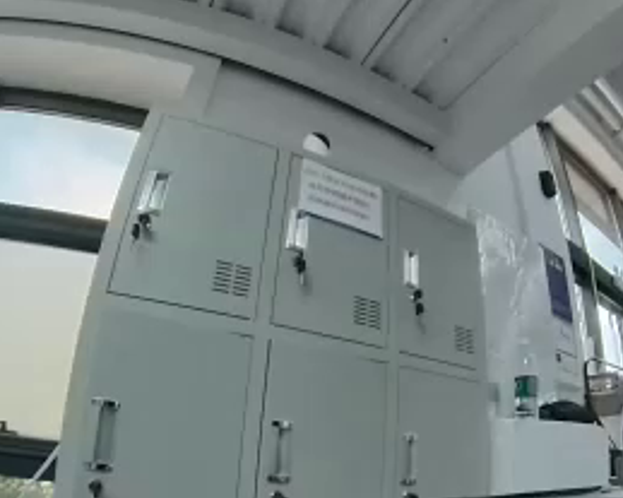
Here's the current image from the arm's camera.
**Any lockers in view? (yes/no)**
Yes.

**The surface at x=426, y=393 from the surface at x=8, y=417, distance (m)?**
Just about 1.396 meters.

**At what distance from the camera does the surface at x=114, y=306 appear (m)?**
Around 0.554 meters.

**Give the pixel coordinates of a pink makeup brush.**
I can't spot any pink makeup brush.

